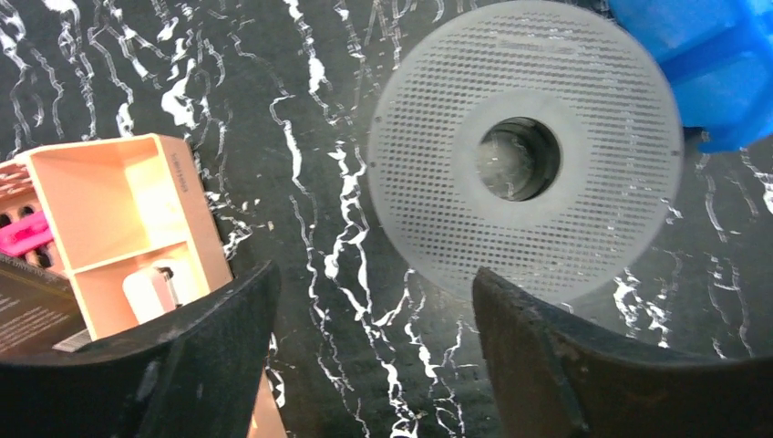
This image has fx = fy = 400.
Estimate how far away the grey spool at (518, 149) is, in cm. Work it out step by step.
Actual size ≈ 19.7 cm
Edge pixels: (369, 142), (681, 158)
Apparent size = sqrt((681 - 369)^2 + (158 - 142)^2) = 312 px
Depth = focal length * actual size / apparent size = 400 * 19.7 / 312 = 25.3 cm
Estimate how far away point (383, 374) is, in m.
0.35
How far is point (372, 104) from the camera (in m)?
0.33
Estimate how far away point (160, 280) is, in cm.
29.7
